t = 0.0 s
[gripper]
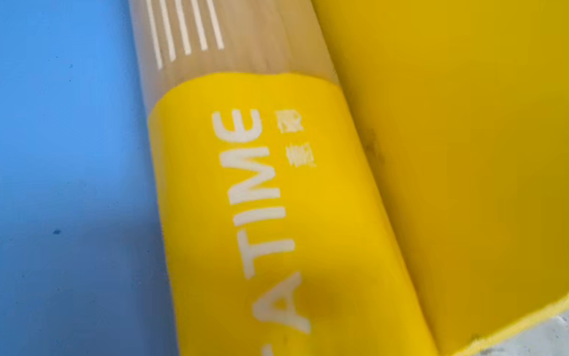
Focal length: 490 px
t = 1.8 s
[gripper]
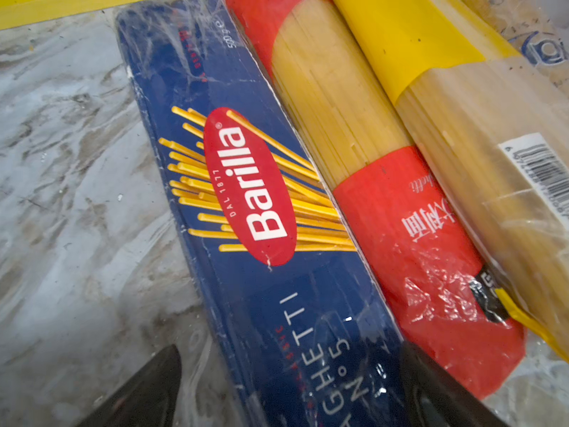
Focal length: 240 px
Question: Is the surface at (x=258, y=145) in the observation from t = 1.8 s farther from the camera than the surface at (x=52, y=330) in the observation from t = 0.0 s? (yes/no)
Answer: No

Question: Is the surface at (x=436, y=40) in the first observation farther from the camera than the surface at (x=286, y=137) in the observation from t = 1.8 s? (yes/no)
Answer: Yes

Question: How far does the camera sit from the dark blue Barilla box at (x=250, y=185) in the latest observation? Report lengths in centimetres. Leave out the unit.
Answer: 11.8

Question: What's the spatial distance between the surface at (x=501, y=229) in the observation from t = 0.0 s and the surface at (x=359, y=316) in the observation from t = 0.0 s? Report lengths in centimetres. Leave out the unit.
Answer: 4.6

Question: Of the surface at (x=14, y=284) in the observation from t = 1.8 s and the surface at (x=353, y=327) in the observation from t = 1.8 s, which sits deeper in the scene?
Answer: surface at (x=14, y=284) in the observation from t = 1.8 s

